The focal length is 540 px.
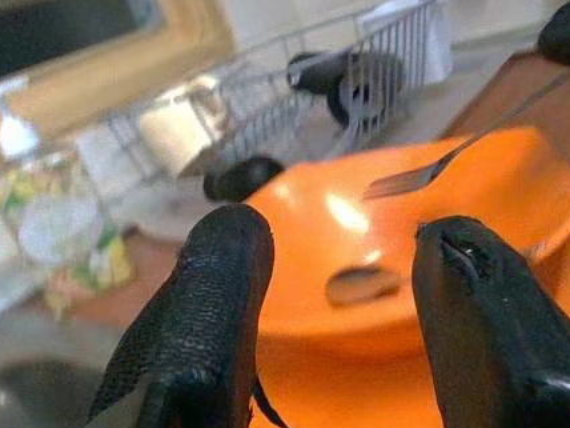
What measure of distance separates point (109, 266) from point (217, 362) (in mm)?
411

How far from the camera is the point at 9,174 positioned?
1.347ft

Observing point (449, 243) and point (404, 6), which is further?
point (404, 6)

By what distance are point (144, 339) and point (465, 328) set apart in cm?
4.2

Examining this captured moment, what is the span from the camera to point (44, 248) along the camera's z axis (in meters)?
0.425

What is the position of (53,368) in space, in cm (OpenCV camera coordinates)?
(-16.0, 10.7, 37.9)

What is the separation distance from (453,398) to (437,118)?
0.504 m

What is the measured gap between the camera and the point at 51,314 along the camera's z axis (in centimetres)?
44.0

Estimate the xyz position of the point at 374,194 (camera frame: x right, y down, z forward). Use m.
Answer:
(0.057, -0.013, 0.341)

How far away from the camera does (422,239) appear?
0.317 ft

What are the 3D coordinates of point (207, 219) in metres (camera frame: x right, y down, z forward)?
(-0.013, 0.001, 0.092)

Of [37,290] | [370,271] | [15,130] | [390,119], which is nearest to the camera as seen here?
[370,271]

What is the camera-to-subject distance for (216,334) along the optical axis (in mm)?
65

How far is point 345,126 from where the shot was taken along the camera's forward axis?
1.750 feet

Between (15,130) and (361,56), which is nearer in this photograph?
(15,130)

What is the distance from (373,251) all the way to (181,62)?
1.547 feet

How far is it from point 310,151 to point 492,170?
25.2 cm

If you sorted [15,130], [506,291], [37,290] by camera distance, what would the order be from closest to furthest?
[506,291]
[15,130]
[37,290]

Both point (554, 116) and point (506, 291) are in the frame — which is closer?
point (506, 291)

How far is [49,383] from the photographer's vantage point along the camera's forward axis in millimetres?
383

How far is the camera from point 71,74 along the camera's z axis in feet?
2.015

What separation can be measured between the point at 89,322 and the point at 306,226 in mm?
189

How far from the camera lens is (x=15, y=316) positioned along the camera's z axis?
1.501 ft
